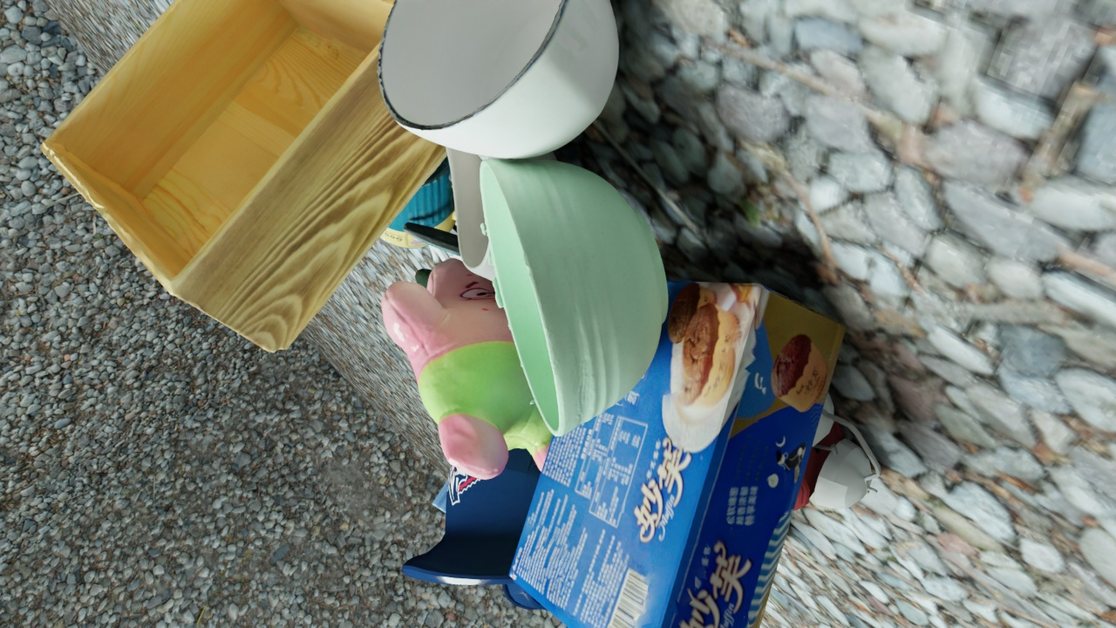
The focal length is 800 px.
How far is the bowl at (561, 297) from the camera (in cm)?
43.2
